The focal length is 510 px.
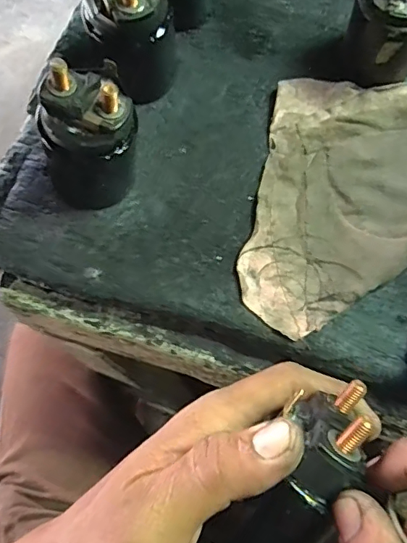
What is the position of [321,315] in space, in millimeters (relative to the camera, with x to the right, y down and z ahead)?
(69, 25, 287)

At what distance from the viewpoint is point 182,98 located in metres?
0.342

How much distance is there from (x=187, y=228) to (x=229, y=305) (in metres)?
0.058

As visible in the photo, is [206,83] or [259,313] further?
[206,83]

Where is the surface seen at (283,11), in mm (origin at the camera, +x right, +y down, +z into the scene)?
(57, -182, 352)

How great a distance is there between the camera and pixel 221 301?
298 mm

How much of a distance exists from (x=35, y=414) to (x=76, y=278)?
11.86 inches

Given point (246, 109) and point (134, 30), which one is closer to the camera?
point (134, 30)

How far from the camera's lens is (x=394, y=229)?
0.286 metres

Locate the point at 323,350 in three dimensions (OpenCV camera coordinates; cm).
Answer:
(6.9, 4.5, 28.5)

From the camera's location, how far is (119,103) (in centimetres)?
25.2

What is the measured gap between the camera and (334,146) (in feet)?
1.031

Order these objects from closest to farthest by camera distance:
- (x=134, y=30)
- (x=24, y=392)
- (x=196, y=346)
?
(x=134, y=30)
(x=196, y=346)
(x=24, y=392)

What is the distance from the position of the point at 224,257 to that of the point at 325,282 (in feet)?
0.204

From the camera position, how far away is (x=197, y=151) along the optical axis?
13.07 inches

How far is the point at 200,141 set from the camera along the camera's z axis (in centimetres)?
33.4

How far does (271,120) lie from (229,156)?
36mm

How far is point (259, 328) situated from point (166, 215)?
0.093 meters

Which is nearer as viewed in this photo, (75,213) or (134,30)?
(134,30)

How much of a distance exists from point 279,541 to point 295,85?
0.269m

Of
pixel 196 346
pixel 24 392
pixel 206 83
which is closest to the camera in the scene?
pixel 196 346

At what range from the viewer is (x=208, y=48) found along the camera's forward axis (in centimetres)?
35.2

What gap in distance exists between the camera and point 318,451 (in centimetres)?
18.6
